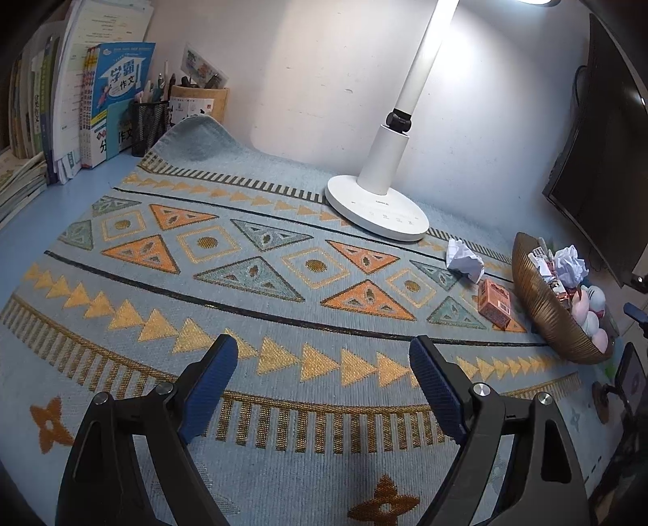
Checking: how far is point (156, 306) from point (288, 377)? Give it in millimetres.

approx. 102 millimetres

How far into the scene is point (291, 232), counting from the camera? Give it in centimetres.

approx. 25 centimetres

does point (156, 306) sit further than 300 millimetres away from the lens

no

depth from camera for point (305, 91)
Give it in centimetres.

approx. 32 centimetres

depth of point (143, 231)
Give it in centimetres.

approx. 19 centimetres

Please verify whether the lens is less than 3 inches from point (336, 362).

no

